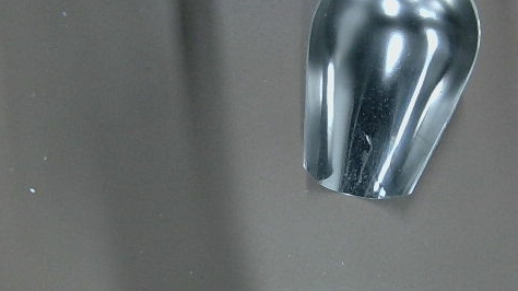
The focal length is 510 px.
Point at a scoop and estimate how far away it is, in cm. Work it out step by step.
Position in the image: (396, 33)
Endpoints: (312, 32), (472, 64)
Apparent size = sqrt((472 - 312)**2 + (64 - 32)**2) = 163 px
Real size ~ 9.8 cm
Depth = focal length * real size / apparent size = 510 * 9.8 / 163 = 30.7 cm
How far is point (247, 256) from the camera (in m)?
0.34
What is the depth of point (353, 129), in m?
0.32
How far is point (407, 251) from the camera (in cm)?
33.8
